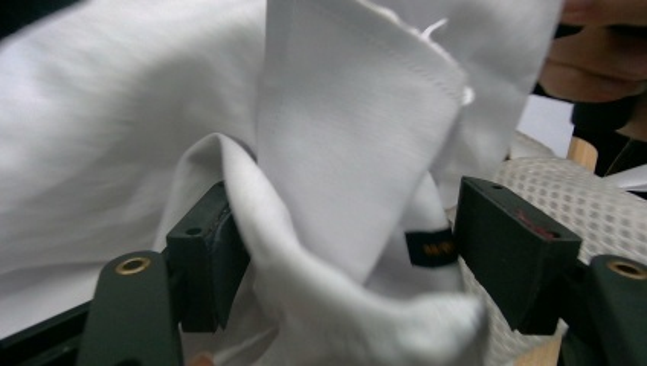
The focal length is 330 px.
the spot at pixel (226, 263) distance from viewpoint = 0.08 m
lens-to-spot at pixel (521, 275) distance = 0.07 m
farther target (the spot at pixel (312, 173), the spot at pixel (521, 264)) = the spot at pixel (312, 173)
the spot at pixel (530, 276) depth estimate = 0.07 m
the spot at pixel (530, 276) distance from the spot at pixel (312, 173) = 0.07 m
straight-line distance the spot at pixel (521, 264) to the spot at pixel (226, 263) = 0.07 m
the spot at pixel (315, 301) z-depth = 0.08 m
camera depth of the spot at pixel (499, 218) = 0.08 m
